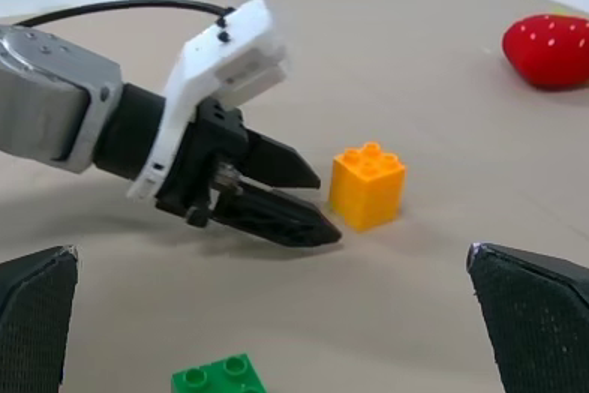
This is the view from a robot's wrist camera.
Find the distance between the yellow-orange cube @ (366,174) and the camera. Report lengths in centimetres. 32.7 centimeters
need width of the yellow-orange cube @ (366,174)
Report lengths in centimetres. 4.0 centimeters
